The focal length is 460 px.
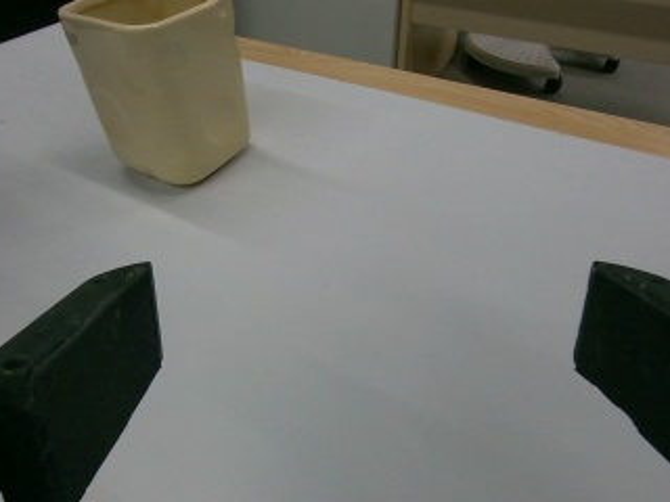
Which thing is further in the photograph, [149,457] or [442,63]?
[442,63]

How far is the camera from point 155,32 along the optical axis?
238 millimetres

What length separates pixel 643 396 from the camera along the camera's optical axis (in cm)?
7.9

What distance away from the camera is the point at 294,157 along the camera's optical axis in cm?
34.1

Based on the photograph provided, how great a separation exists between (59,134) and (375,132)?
0.261 metres

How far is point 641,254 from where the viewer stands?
0.864ft

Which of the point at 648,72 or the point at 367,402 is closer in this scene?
the point at 367,402

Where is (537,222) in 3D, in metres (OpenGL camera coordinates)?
(0.125, 0.018, -0.284)

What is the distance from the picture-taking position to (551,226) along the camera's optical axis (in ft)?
0.921

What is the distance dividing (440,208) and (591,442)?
0.513 feet

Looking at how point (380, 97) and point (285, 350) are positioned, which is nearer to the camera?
point (285, 350)

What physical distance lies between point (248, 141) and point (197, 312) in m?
0.153

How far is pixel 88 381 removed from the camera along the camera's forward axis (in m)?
0.069

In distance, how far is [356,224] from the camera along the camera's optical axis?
0.932 feet

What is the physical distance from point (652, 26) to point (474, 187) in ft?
3.739

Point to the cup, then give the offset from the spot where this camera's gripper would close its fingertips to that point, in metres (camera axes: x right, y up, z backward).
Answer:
(162, 88), offset (-0.106, 0.099, -0.145)

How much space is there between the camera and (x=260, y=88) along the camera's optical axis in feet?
1.393

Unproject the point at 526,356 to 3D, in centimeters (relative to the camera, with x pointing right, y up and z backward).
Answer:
(9.0, -5.0, -21.5)
